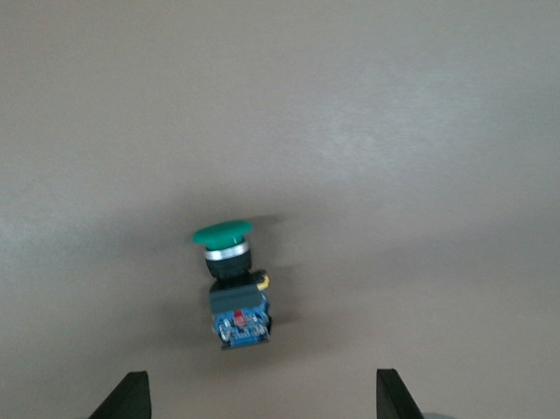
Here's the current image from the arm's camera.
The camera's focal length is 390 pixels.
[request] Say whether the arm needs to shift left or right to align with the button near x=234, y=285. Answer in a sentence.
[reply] With respect to the fingers, the button near x=234, y=285 is located on the left.
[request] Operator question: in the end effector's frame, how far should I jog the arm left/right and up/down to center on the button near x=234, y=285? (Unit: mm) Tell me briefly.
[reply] It's 21 millimeters left and 23 millimeters up.
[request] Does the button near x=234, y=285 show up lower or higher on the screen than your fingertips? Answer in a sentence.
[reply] In the photo, the button near x=234, y=285 appears higher than the fingertips.
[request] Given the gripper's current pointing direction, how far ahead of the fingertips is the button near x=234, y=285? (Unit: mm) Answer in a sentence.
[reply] In the pointing direction, the distance still to close between the jaws and the button near x=234, y=285 is 70 millimeters.
